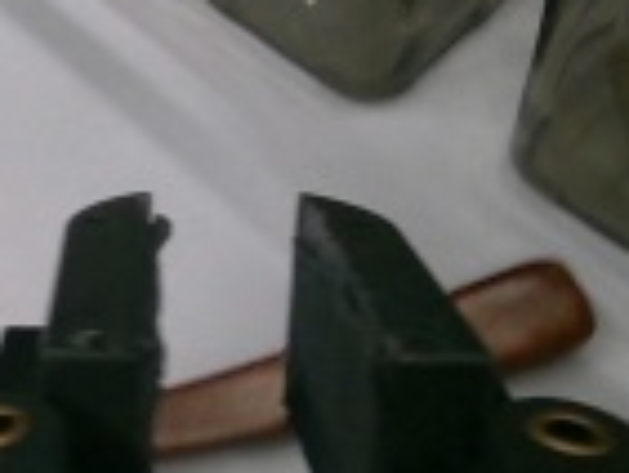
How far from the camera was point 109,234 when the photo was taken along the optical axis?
9.1cm

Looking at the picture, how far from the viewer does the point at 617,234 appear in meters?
0.167

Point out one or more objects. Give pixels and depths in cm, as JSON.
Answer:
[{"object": "spoon handle", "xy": [510, 310], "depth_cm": 15.5}]

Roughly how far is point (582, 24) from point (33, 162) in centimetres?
9.7

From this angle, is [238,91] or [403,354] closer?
[403,354]

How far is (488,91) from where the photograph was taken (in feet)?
0.606

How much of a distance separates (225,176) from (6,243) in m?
0.041

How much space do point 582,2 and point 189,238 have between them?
0.072 metres

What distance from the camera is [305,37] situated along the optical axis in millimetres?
179

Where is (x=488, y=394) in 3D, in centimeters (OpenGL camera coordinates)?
(1.2, -1.2, -7.7)

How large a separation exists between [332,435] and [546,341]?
0.238ft

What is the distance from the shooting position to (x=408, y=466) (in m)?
0.078

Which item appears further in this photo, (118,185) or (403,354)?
(118,185)

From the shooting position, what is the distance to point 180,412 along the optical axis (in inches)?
5.68

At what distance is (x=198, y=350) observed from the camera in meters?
0.158

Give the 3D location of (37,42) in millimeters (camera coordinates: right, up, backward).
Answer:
(-57, 40, -193)

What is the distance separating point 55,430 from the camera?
69mm
